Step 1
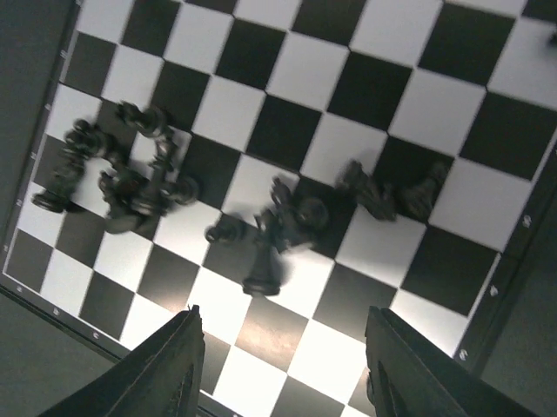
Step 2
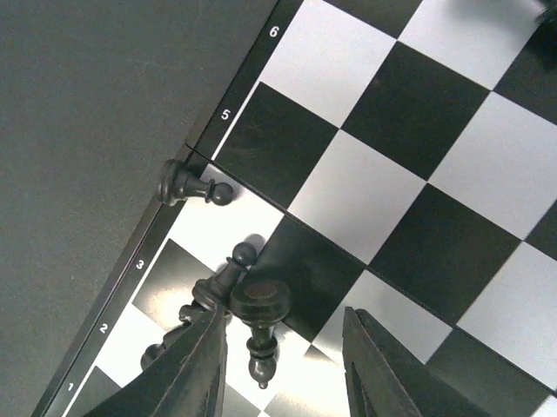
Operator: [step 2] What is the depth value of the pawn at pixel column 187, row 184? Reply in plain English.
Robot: I'd estimate 11.6 centimeters.
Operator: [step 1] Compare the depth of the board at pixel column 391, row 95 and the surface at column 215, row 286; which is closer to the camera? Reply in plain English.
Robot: Should be the board at pixel column 391, row 95.
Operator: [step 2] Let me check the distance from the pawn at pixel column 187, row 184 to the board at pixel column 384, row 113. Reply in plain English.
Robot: 6.8 centimeters or so.
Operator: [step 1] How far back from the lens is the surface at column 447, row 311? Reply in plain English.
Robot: 15.2 centimeters.
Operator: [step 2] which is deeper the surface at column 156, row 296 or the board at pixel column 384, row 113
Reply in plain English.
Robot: The surface at column 156, row 296, it's more distant.
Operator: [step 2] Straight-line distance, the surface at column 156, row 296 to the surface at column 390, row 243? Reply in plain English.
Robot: Roughly 8.7 centimeters.
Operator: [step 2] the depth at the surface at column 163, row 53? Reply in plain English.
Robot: Estimated at 14.0 centimeters.
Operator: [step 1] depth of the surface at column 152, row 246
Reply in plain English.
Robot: Depth: 18.8 centimeters.
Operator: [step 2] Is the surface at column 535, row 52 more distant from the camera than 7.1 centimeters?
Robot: yes
